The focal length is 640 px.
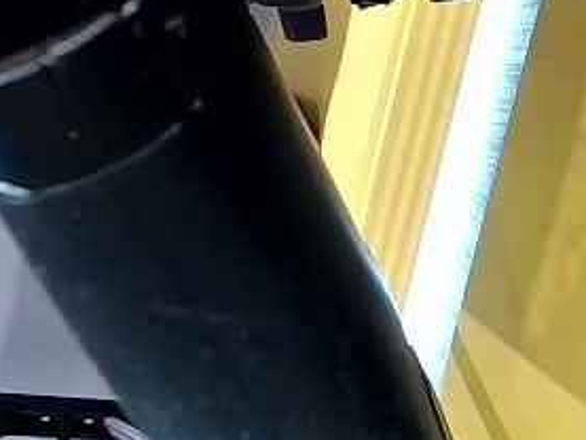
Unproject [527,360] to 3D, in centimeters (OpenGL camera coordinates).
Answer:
(28.7, -16.9, -80.2)

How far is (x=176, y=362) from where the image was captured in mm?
73

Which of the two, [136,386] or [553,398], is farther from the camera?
[553,398]

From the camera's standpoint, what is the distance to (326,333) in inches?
2.99

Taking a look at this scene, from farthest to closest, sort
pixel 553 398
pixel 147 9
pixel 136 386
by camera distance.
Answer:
pixel 553 398, pixel 136 386, pixel 147 9

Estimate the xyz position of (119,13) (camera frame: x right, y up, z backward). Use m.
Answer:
(-0.016, 0.019, -0.056)

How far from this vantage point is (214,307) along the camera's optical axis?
0.07 meters

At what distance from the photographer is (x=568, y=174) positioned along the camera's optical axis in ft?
2.52

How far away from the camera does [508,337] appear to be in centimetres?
84.5

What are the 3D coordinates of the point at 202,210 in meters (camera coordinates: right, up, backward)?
(-0.009, 0.001, -0.065)

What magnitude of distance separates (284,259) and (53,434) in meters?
0.94

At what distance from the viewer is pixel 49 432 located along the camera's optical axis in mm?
901

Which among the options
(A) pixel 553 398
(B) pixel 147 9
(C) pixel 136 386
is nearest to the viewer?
(B) pixel 147 9

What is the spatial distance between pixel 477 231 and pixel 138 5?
0.93 meters

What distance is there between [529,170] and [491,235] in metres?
0.11

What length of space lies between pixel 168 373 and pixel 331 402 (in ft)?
0.07

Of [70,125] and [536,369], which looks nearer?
[70,125]

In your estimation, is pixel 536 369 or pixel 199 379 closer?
pixel 199 379

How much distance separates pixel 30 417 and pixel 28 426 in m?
0.01

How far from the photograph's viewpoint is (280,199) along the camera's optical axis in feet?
0.23

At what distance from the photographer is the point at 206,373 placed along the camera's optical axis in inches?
2.93

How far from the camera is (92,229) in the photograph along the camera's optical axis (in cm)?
6.5
